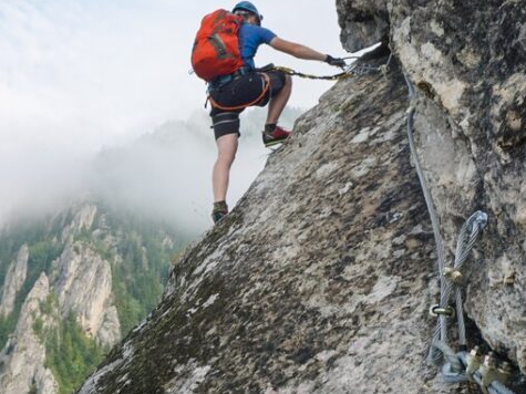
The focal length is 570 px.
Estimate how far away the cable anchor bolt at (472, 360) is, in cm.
328.1
